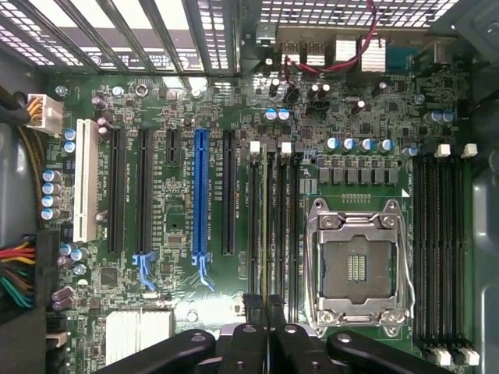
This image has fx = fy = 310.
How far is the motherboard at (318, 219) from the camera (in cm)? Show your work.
Real size ≈ 31.7 cm
Edge pixels: (46, 220), (469, 219)
Size in the image = √((469 - 46)² + (220 - 219)²) = 423 px
Distance from the camera = focal length · real size / size in the image = 310 · 31.7 / 423 = 23.2 cm
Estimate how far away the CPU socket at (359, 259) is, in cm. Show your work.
Real size ≈ 8.3 cm
Edge pixels: (359, 324), (360, 211)
Size in the image = √((360 - 359)² + (324 - 211)²) = 113 px
Distance from the camera = focal length · real size / size in the image = 310 · 8.3 / 113 = 22.8 cm
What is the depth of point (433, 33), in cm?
20.5
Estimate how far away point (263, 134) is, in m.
0.230
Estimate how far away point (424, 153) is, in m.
0.219
